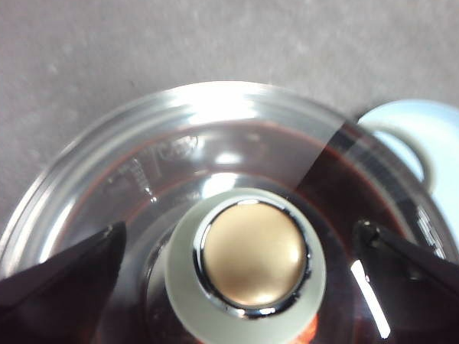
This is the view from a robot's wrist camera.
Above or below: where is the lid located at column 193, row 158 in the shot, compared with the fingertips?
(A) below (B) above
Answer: (B) above
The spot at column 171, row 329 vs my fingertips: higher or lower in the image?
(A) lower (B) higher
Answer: (A) lower
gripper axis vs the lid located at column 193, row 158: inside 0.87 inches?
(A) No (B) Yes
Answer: (A) No
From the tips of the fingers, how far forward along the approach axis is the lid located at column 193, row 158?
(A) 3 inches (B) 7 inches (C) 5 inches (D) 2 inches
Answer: (C) 5 inches
